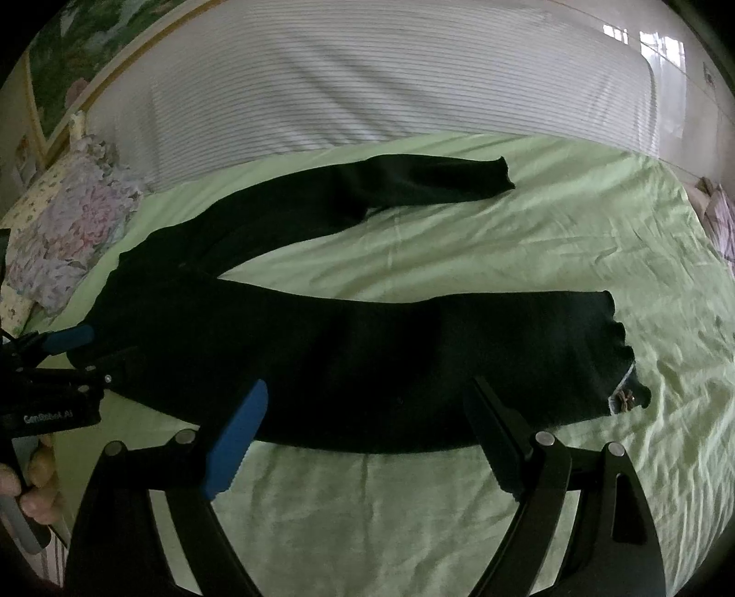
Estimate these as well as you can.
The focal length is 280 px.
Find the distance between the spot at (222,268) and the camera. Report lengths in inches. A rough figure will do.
12in
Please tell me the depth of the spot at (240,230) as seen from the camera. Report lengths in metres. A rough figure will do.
0.33m
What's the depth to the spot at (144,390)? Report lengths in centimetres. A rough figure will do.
20cm
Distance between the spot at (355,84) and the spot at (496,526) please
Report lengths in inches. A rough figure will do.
21in
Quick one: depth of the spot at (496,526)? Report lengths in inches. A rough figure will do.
4in
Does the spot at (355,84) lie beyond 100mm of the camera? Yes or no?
yes
